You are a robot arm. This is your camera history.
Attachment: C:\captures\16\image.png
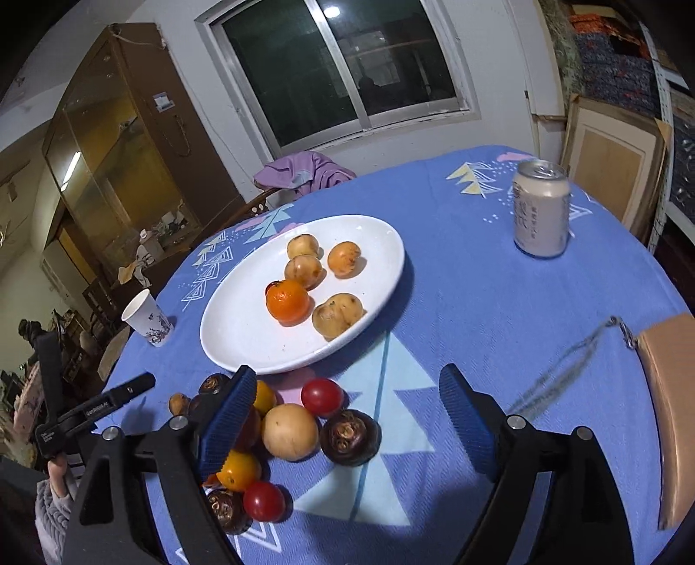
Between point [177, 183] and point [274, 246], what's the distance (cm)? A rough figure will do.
100
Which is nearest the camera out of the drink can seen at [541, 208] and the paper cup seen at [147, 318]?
drink can
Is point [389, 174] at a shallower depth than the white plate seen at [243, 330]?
no
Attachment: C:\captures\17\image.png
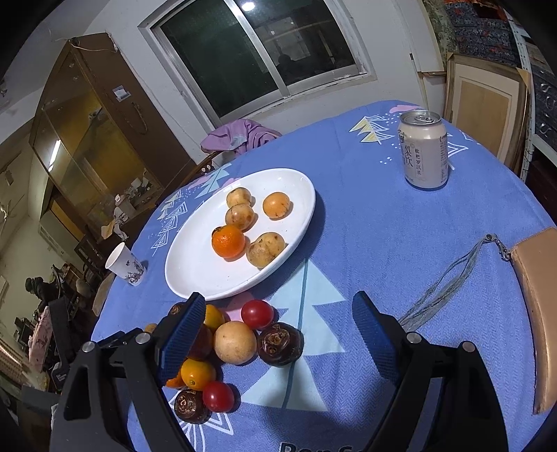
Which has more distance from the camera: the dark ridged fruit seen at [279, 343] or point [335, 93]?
point [335, 93]
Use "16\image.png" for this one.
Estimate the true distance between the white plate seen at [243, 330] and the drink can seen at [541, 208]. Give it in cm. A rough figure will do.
35
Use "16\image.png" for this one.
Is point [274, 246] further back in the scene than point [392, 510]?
yes
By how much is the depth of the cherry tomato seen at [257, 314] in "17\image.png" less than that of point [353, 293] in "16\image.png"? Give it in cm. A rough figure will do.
9
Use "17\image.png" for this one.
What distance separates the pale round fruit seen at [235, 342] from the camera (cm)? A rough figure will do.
18
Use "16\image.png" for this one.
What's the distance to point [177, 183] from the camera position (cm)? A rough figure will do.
97
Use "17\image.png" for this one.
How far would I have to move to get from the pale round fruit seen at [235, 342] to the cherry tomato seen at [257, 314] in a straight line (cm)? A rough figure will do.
4
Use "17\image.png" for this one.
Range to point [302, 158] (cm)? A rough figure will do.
42
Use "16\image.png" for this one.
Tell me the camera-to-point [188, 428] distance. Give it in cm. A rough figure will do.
7
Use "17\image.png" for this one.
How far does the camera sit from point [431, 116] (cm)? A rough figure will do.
17
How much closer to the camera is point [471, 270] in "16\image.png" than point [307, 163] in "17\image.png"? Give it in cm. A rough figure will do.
14
